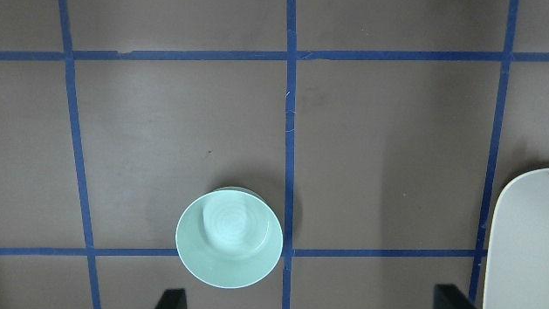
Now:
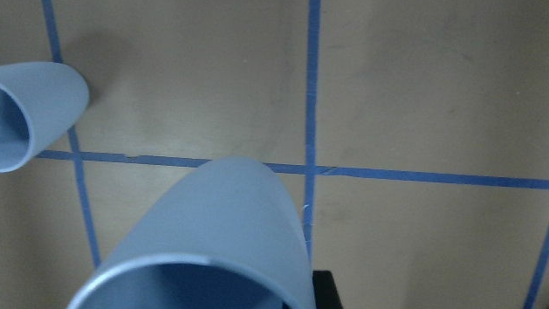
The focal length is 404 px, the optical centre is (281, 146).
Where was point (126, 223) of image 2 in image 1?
[115, 125]
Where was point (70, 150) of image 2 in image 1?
[62, 50]
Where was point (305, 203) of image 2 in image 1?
[287, 91]
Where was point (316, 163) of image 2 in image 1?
[296, 48]
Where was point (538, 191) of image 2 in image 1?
[484, 63]
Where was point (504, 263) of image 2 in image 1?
[465, 137]
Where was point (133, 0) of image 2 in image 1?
out of view
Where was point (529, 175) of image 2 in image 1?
[476, 48]
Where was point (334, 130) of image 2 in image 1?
[312, 15]
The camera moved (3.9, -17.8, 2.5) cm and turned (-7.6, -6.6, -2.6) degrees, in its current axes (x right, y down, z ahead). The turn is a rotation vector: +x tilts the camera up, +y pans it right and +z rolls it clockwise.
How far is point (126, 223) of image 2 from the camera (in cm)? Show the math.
In image 1: (115, 125)
Lens distortion: small
Corrected for the turn = (115, 125) rotated by (7.6, 6.6, 2.6) degrees = (167, 66)
Disparity in y = 66 − 223 = -157 px
Pixels from centre = 66 − 146 = -80 px
Depth = (focal length × move down − pixels from centre × move ahead) ÷ disparity = (404 × (-17.8) − (-80) × 2.5) ÷ (-157) = (-7191.2 − (-200)) ÷ (-157) = -6991.2 ÷ (-157) = 44.5 cm
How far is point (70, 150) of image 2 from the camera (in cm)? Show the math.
In image 1: (62, 50)
Lens distortion: small
Corrected for the turn = (62, 50) rotated by (7.6, 6.6, 2.6) degrees = (117, -11)
Disparity in y = -11 − 150 = -161 px
Pixels from centre = -11 − 146 = -157 px
Depth = (focal length × move down − pixels from centre × move ahead) ÷ disparity = (404 × (-17.8) − (-157) × 2.5) ÷ (-161) = (-7191.2 − (-392.5)) ÷ (-161) = -6798.7 ÷ (-161) = 42.2 cm
